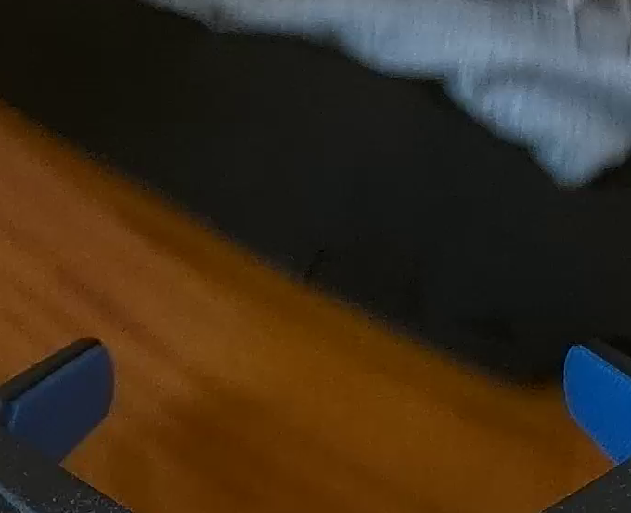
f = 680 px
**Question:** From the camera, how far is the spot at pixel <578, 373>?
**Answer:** 13.0 centimeters

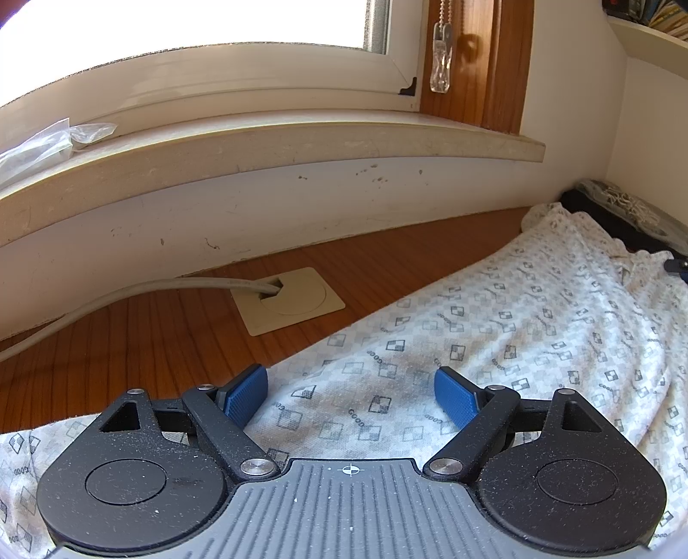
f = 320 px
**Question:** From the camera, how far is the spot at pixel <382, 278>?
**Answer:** 25.1 centimeters

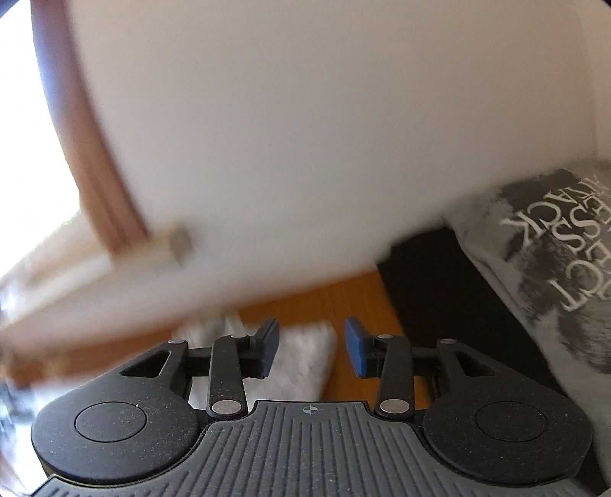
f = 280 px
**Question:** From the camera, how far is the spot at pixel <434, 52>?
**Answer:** 18.7 centimeters

